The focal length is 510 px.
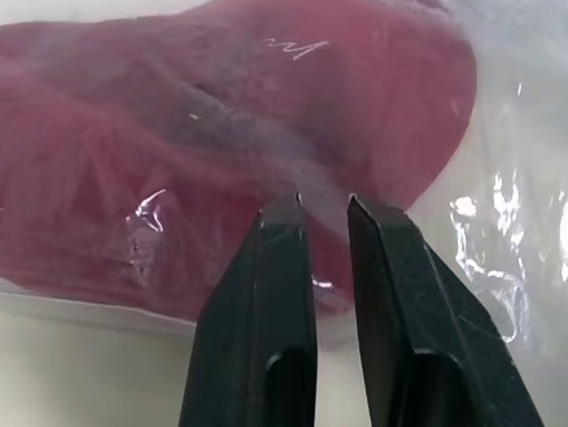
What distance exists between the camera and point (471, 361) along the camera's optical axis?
61mm

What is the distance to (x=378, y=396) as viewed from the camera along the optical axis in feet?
0.239

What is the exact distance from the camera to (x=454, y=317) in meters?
0.066

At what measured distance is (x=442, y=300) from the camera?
0.068 meters

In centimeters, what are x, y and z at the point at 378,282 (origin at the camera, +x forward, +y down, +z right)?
(7.2, 0.9, 1.3)

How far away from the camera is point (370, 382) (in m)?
0.077

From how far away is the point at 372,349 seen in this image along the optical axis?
2.98 inches

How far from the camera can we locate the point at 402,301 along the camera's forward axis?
0.066 m

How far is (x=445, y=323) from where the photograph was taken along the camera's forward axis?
65mm

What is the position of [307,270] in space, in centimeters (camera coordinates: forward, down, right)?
(7.0, 0.8, 0.3)

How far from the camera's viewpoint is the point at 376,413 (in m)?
0.074

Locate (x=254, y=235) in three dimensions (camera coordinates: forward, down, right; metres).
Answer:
(0.078, 0.003, -0.004)
